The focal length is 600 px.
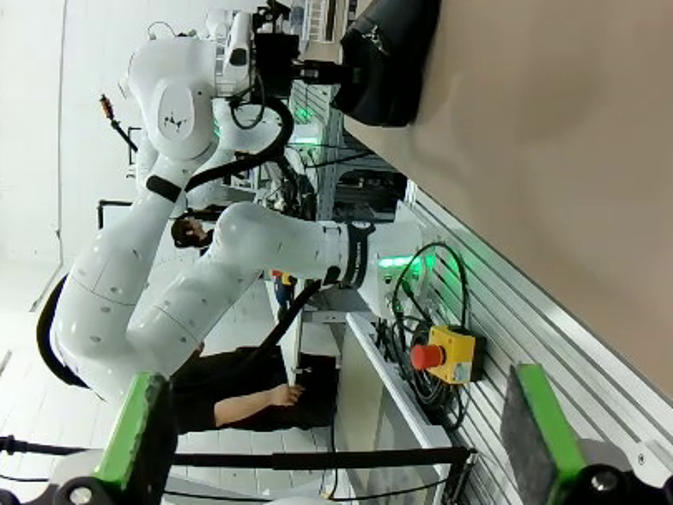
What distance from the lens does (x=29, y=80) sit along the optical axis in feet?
14.488

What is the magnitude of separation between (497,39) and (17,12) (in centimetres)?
492.0

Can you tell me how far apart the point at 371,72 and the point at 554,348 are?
1.421ft

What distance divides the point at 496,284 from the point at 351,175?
65.11 inches

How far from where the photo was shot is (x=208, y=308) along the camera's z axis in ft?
3.277

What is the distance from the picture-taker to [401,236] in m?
1.123

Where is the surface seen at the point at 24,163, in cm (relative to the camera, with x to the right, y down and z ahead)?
(-265.4, -73.1, 459.6)

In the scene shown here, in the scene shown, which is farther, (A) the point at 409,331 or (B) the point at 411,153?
(A) the point at 409,331

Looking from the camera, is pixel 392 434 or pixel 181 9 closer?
pixel 392 434

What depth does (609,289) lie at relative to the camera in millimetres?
416

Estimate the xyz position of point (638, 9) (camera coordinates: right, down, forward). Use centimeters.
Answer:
(22.2, -17.3, 37.3)

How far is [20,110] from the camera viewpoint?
4.464 m

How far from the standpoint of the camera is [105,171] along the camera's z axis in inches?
190.34

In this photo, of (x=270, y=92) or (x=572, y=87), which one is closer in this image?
(x=572, y=87)

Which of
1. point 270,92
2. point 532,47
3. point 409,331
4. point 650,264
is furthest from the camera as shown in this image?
point 409,331

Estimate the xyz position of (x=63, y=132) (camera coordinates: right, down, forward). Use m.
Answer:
(-2.294, -0.996, 4.634)

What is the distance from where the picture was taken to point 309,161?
2.167 metres

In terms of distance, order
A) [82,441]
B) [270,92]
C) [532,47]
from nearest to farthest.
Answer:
[532,47], [270,92], [82,441]

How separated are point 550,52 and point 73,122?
4.868 m

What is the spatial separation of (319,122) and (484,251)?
1438mm

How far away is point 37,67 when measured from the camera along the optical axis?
14.469 feet

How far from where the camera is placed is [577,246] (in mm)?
459

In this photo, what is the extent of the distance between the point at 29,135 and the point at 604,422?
16.488 feet
